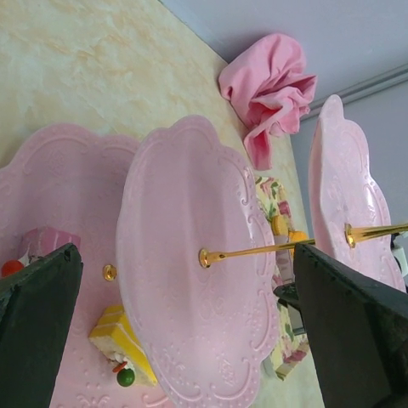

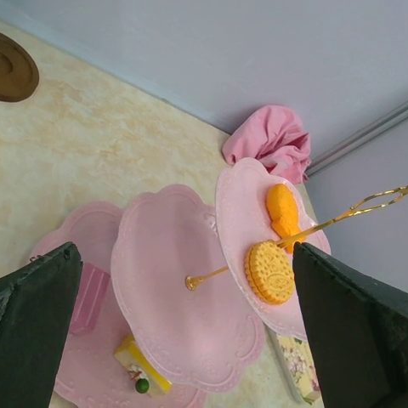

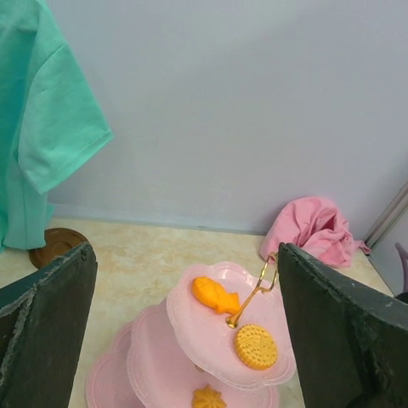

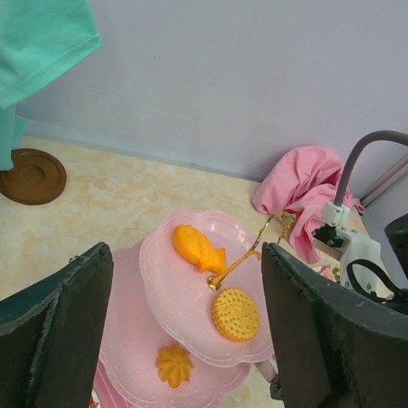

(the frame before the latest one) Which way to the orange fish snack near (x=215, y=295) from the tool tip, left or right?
right
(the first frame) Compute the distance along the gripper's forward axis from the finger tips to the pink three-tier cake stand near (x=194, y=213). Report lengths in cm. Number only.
8.8
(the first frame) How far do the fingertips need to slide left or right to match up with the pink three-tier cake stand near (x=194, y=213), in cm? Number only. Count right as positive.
+0.6
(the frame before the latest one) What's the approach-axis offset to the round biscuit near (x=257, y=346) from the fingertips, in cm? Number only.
5.2
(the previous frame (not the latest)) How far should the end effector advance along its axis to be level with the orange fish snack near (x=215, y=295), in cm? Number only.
10.5
